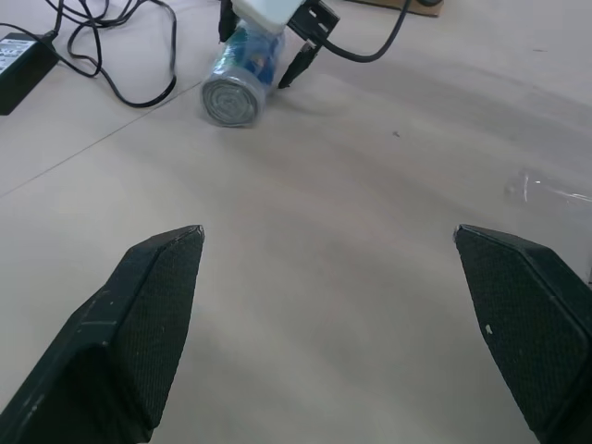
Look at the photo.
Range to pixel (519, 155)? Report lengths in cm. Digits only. 32.4
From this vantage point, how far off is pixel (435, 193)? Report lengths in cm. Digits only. 28.7
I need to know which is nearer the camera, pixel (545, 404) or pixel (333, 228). pixel (545, 404)
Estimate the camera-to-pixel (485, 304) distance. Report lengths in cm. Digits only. 8.6
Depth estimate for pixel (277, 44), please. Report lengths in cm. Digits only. 35.3
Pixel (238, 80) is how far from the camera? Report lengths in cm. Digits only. 29.7
